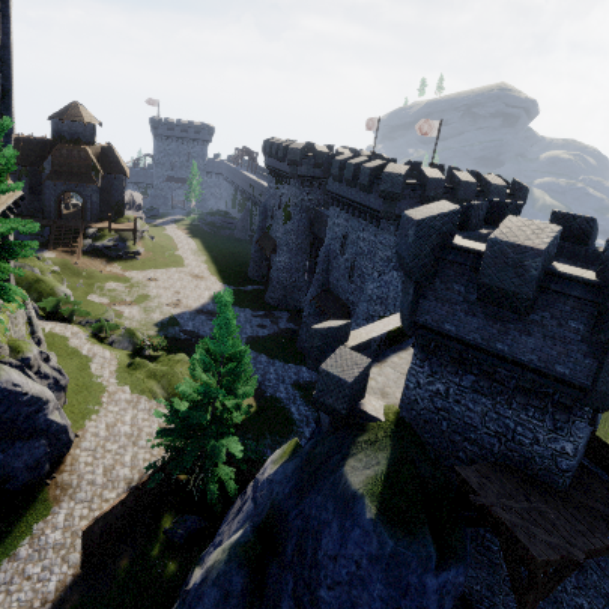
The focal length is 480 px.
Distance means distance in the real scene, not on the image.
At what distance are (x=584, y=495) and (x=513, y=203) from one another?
9.50 metres

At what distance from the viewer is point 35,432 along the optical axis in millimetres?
21491

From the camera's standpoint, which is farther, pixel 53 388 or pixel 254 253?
pixel 254 253

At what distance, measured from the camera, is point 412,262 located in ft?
45.4

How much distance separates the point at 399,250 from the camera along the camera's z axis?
14593 mm

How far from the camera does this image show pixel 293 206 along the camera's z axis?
50142 millimetres

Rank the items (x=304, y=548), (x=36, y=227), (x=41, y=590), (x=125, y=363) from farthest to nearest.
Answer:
(x=125, y=363)
(x=41, y=590)
(x=36, y=227)
(x=304, y=548)

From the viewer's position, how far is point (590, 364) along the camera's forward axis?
472 inches

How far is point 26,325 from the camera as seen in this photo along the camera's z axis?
2838cm

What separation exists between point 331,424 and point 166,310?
32.0 metres

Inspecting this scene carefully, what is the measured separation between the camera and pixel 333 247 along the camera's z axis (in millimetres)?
39927

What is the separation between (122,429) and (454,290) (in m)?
20.4

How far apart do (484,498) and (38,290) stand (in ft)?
123

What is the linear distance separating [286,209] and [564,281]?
41174 millimetres

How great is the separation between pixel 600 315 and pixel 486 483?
528 cm

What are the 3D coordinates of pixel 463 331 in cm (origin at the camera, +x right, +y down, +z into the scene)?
(447, 69, 1386)

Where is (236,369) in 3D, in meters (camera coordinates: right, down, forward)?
(-3.12, 2.83, 22.16)

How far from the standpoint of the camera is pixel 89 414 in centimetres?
2684

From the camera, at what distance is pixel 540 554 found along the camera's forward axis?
37.5 ft

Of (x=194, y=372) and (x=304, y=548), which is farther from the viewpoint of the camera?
(x=194, y=372)

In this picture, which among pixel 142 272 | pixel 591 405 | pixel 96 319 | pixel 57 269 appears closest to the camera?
pixel 591 405

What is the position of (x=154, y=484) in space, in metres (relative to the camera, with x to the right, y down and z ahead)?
(-6.60, 7.74, 21.64)
